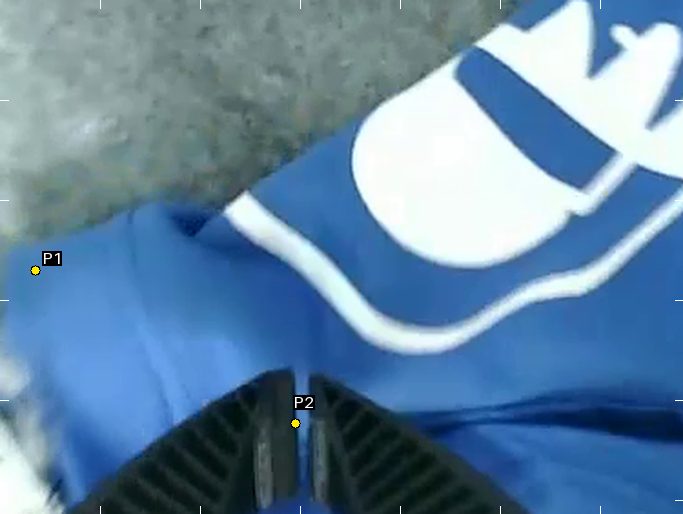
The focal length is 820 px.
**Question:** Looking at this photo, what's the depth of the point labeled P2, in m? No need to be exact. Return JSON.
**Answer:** {"answer_m": 0.13}

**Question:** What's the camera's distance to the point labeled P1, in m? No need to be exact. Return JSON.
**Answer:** {"answer_m": 0.13}

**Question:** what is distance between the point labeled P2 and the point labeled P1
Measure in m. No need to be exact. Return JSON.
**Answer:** {"answer_m": 0.05}

